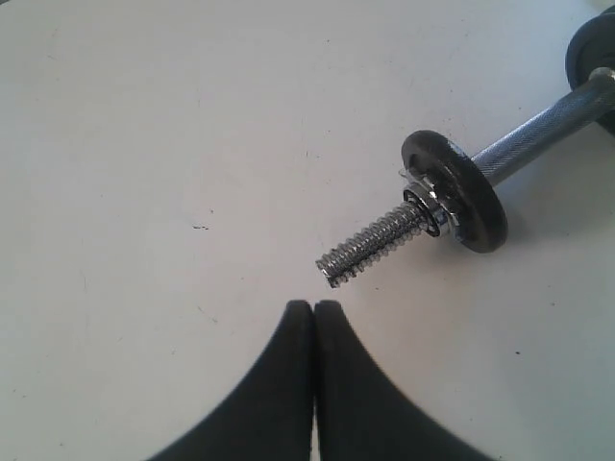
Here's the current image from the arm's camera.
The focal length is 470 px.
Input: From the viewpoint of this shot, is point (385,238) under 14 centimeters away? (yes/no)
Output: no
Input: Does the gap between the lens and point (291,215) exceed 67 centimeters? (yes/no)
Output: no
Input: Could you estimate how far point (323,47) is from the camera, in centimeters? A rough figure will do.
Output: about 46 centimeters
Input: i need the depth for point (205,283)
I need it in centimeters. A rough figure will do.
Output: about 37 centimeters
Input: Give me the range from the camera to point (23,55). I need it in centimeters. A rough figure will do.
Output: about 55 centimeters
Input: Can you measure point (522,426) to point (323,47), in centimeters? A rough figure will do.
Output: about 36 centimeters
